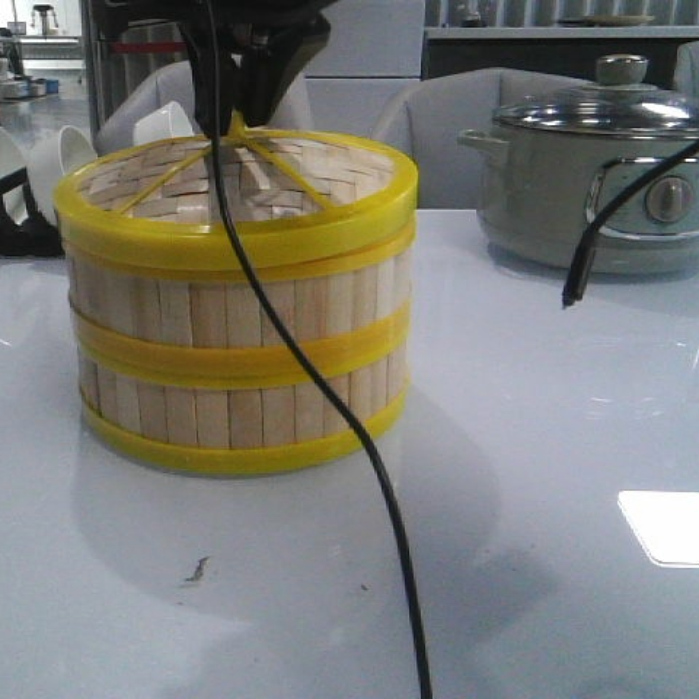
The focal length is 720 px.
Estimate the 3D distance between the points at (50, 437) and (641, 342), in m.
0.449
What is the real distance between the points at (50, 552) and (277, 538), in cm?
11.1
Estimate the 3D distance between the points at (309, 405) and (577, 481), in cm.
15.7
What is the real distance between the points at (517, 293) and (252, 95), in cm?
37.7
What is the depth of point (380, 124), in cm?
107.9
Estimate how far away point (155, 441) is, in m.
0.401
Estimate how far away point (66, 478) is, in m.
0.406
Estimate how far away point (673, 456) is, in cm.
42.0
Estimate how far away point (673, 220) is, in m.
0.630
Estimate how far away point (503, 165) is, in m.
0.703
